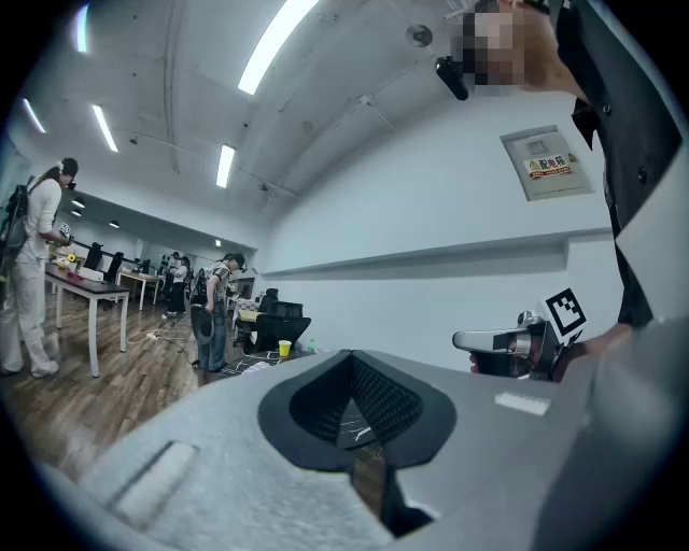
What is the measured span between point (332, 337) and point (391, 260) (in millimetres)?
1002

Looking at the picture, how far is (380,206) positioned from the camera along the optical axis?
4.653ft

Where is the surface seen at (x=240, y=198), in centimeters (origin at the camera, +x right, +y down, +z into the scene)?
(-265.3, -182.2, 344.7)

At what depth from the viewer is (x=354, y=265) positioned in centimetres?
164.8

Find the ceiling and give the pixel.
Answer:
[160, 97]

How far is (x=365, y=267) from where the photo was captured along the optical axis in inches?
60.24

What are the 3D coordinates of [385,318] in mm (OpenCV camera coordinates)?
(312, 373, 1237)

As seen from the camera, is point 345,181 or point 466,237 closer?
point 466,237

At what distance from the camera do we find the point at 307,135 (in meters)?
1.979

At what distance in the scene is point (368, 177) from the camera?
5.388 feet

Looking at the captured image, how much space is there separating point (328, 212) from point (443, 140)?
1504 mm

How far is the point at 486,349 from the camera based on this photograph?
152 mm

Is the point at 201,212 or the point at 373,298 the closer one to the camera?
the point at 373,298

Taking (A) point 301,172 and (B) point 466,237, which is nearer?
(B) point 466,237

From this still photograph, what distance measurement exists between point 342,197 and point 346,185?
185 mm

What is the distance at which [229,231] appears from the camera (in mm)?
3488

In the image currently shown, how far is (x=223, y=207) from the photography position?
3.294 metres

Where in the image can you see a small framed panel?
(548, 163)

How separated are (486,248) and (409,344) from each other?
808 millimetres
